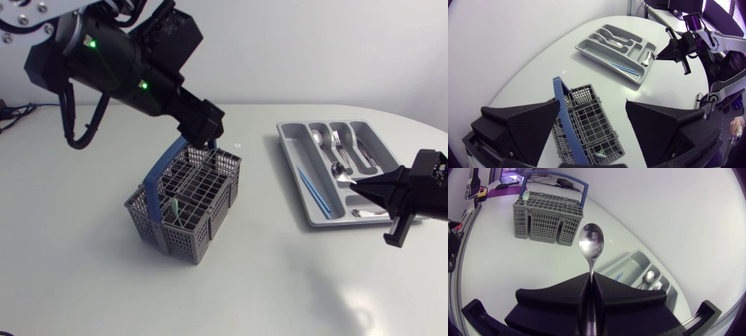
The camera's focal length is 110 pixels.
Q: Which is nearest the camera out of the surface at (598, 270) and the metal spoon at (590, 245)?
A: The metal spoon at (590, 245) sits closer.
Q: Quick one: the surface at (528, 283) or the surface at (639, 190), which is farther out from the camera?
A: the surface at (639, 190)
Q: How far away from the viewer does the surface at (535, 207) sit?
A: 25.4 centimeters or so.
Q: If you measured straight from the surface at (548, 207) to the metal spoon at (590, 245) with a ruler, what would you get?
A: It's about 22.3 centimeters.
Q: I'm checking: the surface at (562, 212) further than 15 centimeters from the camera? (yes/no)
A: yes
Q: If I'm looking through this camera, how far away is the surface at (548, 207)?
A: The camera is 26.7 centimeters from the surface at (548, 207).
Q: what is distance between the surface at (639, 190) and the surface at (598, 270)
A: My estimate is 58.4 centimeters.
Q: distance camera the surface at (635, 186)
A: I'd say 59.3 centimeters.
